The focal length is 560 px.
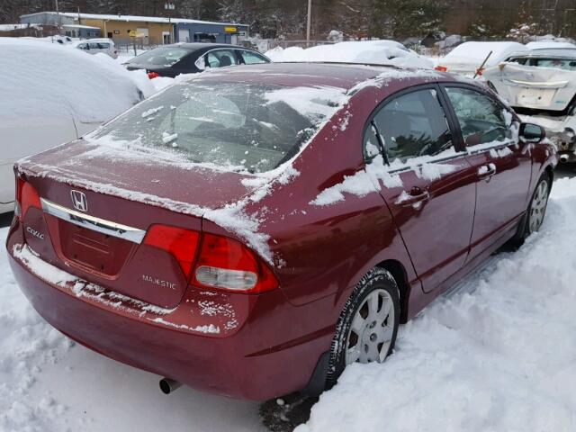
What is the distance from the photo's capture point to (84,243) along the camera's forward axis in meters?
2.34

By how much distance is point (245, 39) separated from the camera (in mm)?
61500

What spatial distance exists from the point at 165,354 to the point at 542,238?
3394 mm

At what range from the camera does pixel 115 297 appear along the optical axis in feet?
7.37

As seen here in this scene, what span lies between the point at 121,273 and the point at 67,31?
214ft

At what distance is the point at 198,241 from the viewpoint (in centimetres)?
205

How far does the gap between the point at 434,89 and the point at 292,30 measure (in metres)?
67.2

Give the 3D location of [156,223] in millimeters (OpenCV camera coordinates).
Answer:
(-493, 29, 2104)

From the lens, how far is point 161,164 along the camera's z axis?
96.9 inches

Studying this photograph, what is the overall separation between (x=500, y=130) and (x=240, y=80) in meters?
1.99

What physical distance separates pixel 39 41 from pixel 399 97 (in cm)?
407

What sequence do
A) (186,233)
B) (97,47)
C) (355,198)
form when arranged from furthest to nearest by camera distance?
1. (97,47)
2. (355,198)
3. (186,233)

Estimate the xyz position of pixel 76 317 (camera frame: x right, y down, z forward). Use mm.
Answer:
(-894, 427, 2371)

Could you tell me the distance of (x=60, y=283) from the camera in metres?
2.40

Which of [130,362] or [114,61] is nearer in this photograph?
[130,362]

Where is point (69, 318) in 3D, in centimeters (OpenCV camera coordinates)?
(-93, 44, 240)

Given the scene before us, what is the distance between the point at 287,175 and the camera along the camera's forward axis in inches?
89.4

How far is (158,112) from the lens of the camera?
3.08 m

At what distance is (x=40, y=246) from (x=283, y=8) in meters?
70.9

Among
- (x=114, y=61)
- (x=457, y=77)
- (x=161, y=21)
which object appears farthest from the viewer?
(x=161, y=21)

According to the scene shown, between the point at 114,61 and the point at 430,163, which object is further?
the point at 114,61

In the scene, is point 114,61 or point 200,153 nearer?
point 200,153

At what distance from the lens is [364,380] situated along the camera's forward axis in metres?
2.51
